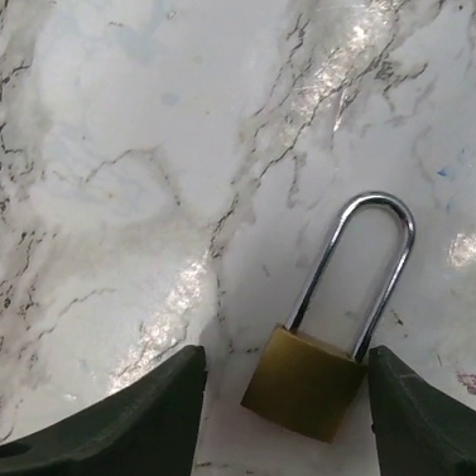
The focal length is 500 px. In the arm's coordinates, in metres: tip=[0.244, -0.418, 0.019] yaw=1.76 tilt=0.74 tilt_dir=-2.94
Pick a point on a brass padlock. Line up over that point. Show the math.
Brass padlock: pixel (304, 385)
Where the gripper would land: (285, 358)
Gap right in the picture ≈ 0.006 m
Gap up in the picture ≈ -0.006 m
Picture right, in the arm's axes = (cos(yaw), sin(yaw)) = (cos(1.76), sin(1.76)) = (-0.188, 0.982)
Picture up, in the arm's axes = (-sin(yaw), cos(yaw)) = (-0.982, -0.188)
Move = gap right · picture right + gap up · picture up = 0.006 · (-0.188, 0.982) + (-0.006) · (-0.982, -0.188) = (0.005, 0.007) m
Target = tip + move = (0.244, -0.418) + (0.005, 0.007) = (0.249, -0.411) m
Length of the move = √(0.005² + 0.007²) = 0.009 m
Lined up to begin with (within 0.02 m)? 0.009 < 0.02, so yes
